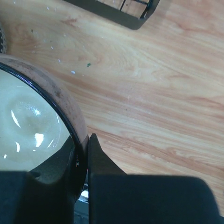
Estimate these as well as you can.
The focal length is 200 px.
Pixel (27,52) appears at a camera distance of twenty-eight centimetres.
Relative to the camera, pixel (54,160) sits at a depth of nine centimetres.
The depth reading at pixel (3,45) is twenty-four centimetres.
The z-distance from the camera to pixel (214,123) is thirty-two centimetres.
